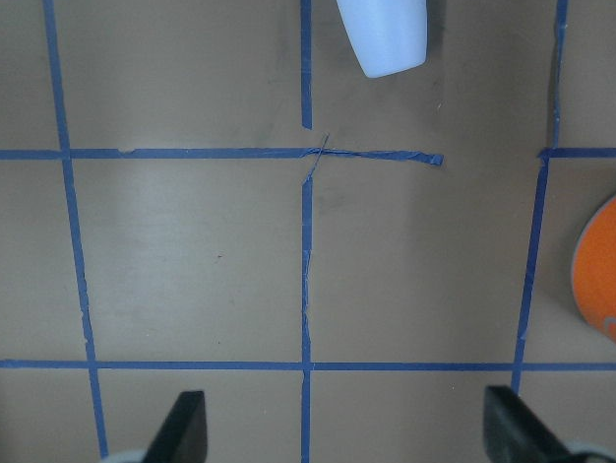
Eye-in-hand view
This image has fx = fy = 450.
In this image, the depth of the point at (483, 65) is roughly 17 inches.
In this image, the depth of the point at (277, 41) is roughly 17 inches.
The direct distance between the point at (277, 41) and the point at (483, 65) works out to 8 inches.
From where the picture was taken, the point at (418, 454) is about 22 inches away.
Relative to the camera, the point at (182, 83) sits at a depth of 18 inches.
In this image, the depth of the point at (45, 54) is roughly 17 inches.
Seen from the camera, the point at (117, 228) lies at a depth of 19 inches.
